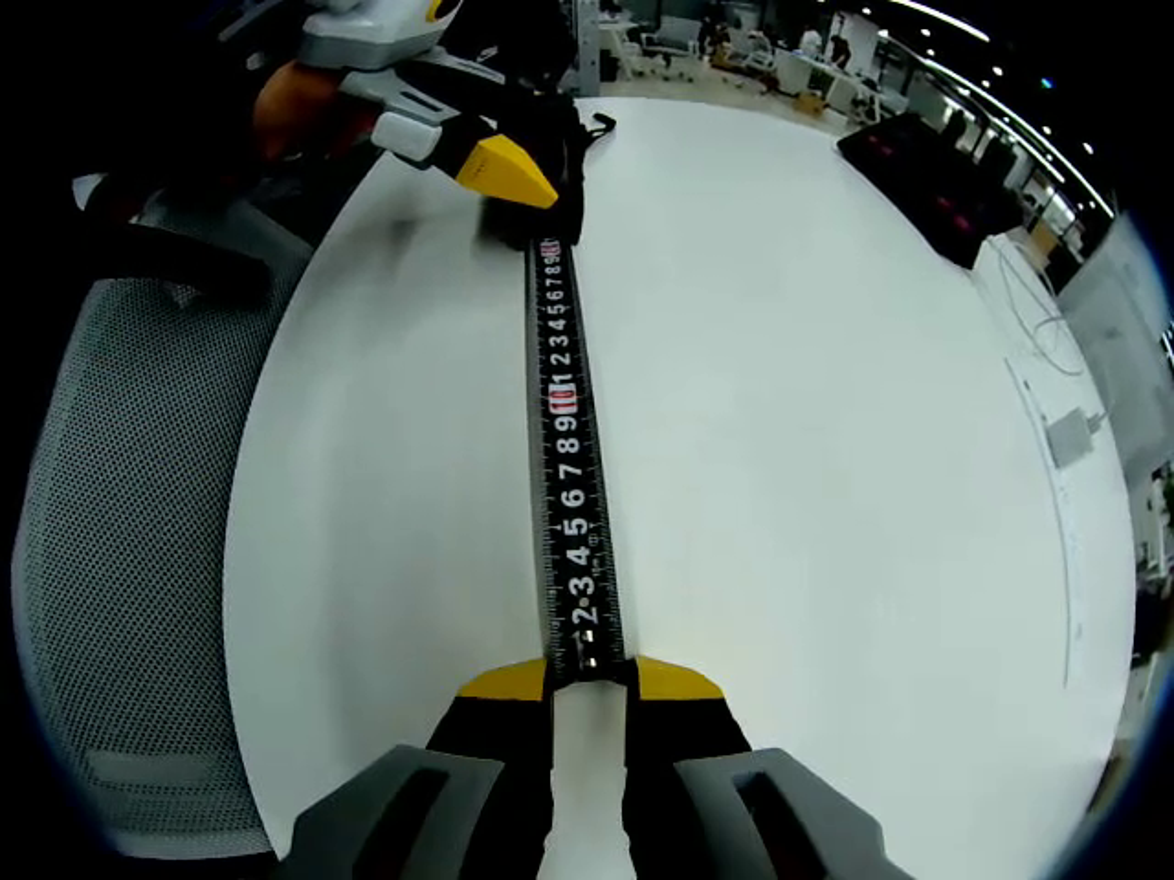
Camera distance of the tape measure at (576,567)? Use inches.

4.7

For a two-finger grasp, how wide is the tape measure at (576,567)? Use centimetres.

2.3

